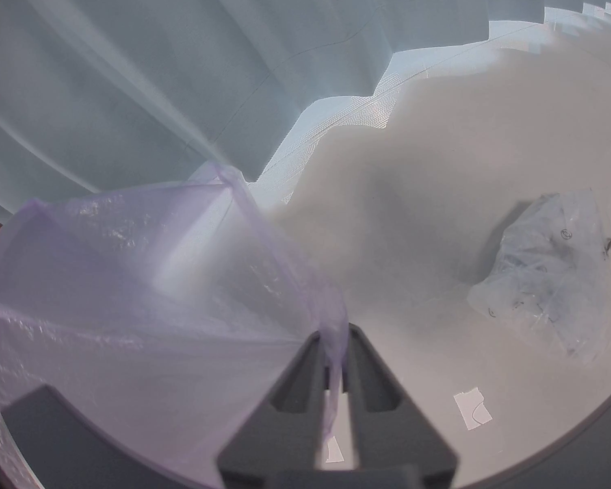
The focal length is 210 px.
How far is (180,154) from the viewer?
1.102 ft

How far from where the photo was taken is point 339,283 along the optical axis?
0.728ft

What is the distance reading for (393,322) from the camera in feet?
0.577

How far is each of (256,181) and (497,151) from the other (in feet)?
1.091

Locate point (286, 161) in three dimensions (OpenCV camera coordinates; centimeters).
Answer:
(-3.7, -14.6, 35.6)

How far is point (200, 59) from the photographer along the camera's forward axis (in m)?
0.191

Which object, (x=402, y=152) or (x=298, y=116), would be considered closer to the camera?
(x=402, y=152)

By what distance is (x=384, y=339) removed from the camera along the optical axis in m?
0.176

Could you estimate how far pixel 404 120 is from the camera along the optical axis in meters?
0.242

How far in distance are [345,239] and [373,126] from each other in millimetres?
182

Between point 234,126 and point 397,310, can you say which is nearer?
point 397,310

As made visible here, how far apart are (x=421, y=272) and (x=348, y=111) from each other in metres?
0.292

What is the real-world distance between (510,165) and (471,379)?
0.210 meters

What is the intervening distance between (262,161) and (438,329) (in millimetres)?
320

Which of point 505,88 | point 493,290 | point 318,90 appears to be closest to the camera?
point 493,290

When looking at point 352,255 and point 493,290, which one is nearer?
point 493,290

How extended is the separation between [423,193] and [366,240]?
0.081m

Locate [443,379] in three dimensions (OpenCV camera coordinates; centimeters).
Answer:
(10.9, 11.6, 13.4)

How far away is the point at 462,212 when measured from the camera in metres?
0.165

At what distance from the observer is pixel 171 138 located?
31.1 centimetres

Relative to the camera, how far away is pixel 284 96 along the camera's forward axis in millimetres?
298

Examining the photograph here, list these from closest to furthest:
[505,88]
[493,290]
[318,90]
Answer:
[493,290] → [505,88] → [318,90]

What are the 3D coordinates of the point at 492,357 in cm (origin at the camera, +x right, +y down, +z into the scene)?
(14.4, 9.7, 11.6)
